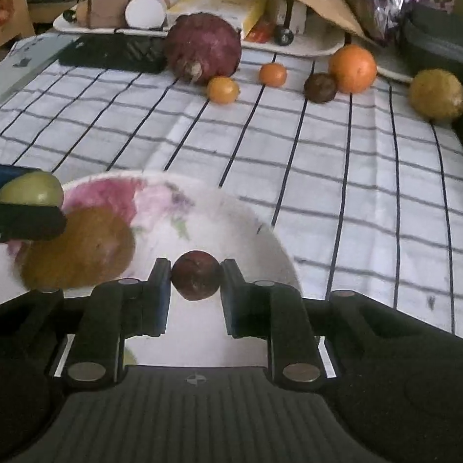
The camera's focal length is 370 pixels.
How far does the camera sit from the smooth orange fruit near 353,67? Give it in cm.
32.9

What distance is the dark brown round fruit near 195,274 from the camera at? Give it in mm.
136

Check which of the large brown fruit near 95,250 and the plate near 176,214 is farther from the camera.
plate

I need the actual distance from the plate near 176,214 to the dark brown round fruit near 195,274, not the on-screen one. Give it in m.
0.107

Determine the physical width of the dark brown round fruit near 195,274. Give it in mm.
19

